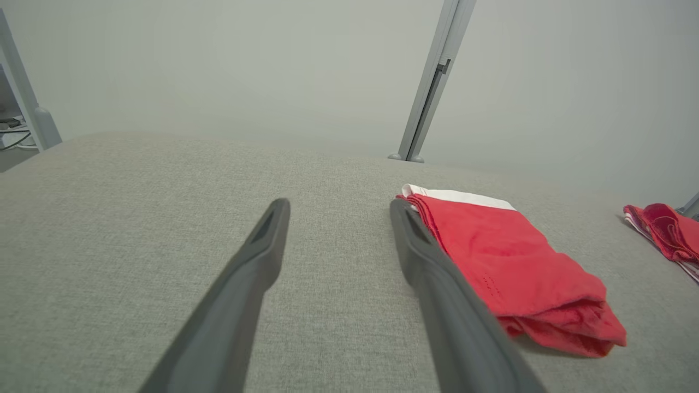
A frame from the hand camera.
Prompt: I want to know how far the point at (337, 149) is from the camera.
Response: 76.1 centimeters

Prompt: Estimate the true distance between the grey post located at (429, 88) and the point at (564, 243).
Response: 48.7 centimeters

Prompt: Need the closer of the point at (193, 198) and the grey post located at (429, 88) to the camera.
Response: The point at (193, 198)

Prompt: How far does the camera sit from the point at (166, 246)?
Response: 23.3 centimeters

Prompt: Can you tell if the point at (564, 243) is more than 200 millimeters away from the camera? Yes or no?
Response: Yes

